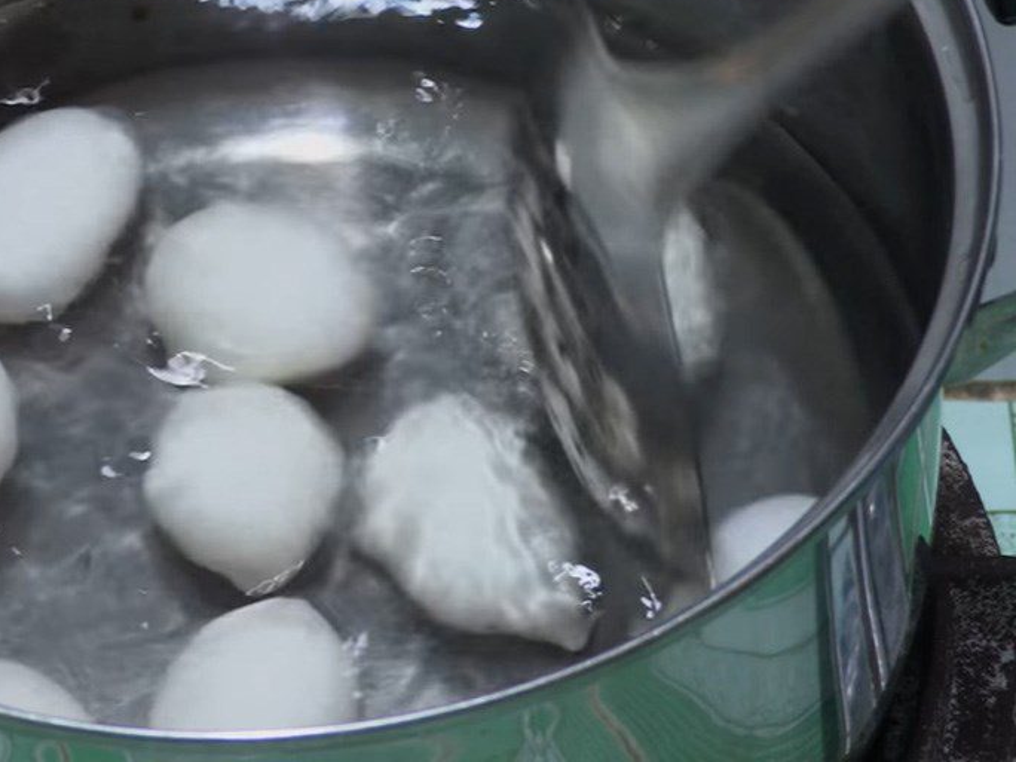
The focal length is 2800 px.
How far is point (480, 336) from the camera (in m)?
0.602
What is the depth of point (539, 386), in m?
0.589
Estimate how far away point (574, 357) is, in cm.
58.5
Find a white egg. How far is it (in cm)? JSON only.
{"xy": [473, 526], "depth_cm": 54.3}
